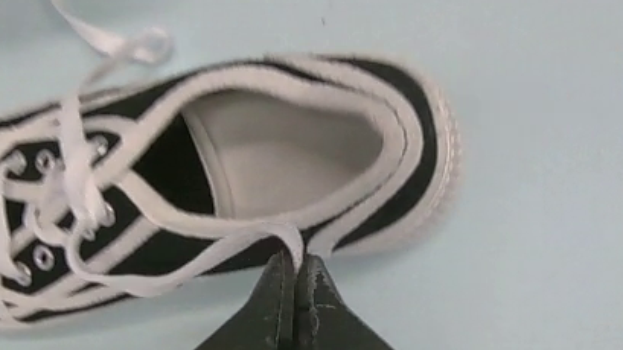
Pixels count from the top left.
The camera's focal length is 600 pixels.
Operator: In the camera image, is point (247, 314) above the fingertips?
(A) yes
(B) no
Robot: (B) no
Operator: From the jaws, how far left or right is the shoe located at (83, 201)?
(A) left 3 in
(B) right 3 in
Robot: (A) left 3 in
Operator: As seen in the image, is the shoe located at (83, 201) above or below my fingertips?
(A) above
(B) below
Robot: (A) above
